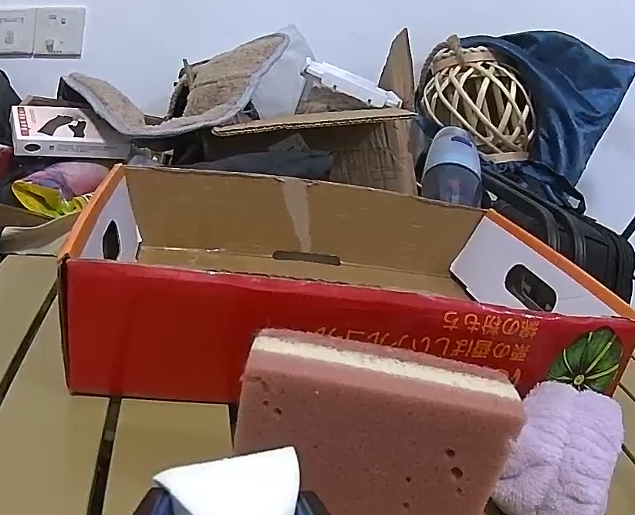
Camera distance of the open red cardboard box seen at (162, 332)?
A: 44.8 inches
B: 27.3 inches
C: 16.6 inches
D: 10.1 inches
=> D: 10.1 inches
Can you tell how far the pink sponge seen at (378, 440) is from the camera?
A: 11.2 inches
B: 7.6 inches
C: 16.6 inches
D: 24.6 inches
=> B: 7.6 inches
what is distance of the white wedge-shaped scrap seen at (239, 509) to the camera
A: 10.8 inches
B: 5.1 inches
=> B: 5.1 inches
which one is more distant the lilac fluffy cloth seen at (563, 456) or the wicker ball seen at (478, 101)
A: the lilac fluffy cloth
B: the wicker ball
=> B: the wicker ball
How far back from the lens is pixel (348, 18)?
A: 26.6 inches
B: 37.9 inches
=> B: 37.9 inches
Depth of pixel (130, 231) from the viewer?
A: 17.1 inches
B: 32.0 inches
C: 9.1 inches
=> A: 17.1 inches
